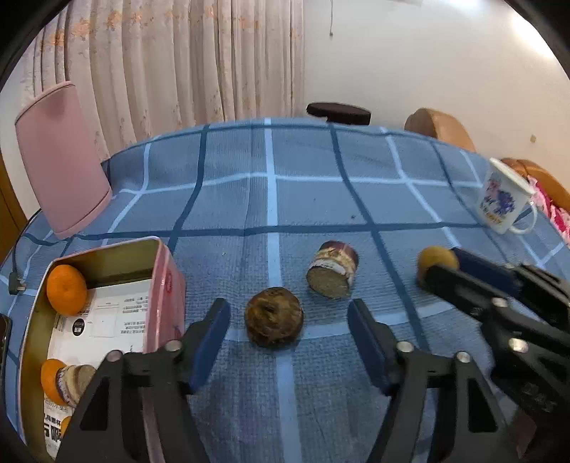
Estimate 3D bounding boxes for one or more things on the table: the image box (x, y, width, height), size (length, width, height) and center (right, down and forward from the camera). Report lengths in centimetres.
1. brown round fruit: [244, 287, 60, 61]; [3.5, 3.3, 2.4]; [-0.7, 5.7, 13.3] cm

